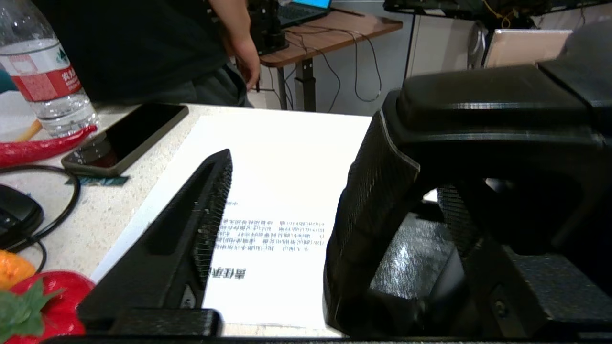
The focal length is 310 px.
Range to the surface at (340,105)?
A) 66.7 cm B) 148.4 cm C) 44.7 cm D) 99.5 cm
B) 148.4 cm
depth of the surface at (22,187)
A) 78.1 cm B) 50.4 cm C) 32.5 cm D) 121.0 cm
C) 32.5 cm
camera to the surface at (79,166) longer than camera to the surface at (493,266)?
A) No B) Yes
B) Yes
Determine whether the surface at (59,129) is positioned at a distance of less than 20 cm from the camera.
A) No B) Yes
A) No
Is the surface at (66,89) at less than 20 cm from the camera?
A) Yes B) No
B) No
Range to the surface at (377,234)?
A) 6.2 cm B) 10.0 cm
B) 10.0 cm
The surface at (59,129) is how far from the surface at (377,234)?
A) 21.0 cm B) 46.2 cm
B) 46.2 cm
